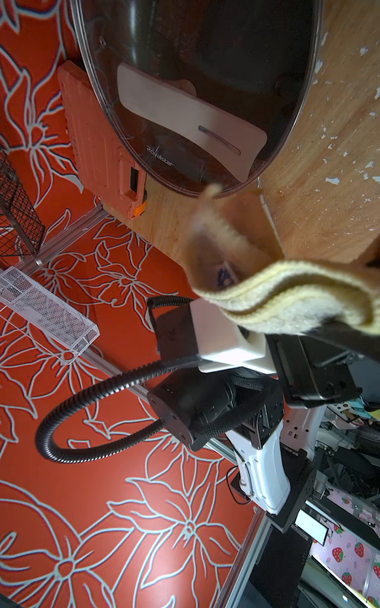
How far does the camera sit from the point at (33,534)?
Maybe 53.1 centimetres.

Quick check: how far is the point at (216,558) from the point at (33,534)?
Around 47.6 centimetres.

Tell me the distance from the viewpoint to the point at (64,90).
It's about 42.0 centimetres away.

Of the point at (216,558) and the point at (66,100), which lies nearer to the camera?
The point at (66,100).

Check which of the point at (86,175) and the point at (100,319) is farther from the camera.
Farther: the point at (100,319)

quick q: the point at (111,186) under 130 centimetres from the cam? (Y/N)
Y

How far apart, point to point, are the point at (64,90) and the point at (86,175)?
Approximately 17.7 centimetres.

